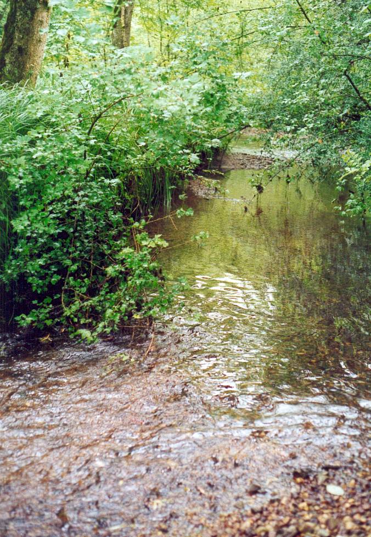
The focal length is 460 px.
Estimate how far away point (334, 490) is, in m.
2.525
